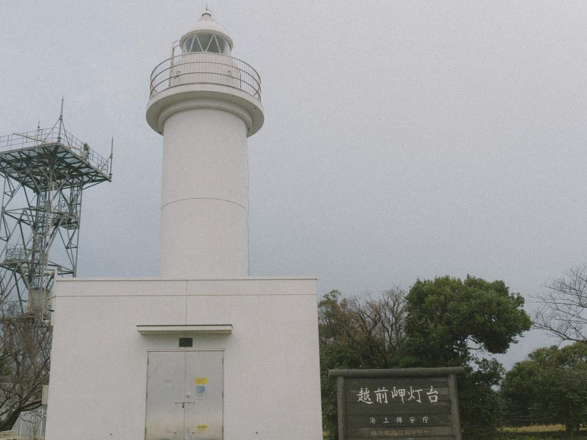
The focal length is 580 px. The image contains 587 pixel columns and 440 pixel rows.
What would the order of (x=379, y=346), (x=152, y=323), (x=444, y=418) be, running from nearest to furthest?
1. (x=444, y=418)
2. (x=152, y=323)
3. (x=379, y=346)

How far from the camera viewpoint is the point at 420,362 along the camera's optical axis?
17.6 m

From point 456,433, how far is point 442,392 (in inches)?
22.3

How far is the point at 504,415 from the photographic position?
17416 millimetres

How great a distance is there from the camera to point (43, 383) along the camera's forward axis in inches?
629

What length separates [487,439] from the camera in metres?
16.5

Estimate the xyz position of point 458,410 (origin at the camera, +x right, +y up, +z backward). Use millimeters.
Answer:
(2268, -2634, -8019)

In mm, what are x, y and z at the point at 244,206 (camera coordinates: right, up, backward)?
(-1124, 302, -13058)

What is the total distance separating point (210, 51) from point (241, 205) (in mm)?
3993

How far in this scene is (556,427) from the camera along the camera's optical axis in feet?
57.4

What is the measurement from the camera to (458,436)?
7942 millimetres

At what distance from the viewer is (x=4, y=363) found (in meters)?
16.4

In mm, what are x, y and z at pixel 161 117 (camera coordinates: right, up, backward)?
(-3150, 2439, -13662)

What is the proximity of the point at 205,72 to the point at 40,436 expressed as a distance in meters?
17.4

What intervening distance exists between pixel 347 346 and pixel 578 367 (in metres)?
7.22

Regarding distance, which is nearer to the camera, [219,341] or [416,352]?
[219,341]

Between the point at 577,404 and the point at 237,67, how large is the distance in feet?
42.9

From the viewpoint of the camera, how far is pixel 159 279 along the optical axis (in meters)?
11.0

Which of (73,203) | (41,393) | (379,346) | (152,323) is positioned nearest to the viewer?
(152,323)

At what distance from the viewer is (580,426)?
54.7ft

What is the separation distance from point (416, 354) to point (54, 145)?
22.4 meters

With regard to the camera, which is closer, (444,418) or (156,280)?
(444,418)

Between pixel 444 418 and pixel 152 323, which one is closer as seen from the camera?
pixel 444 418
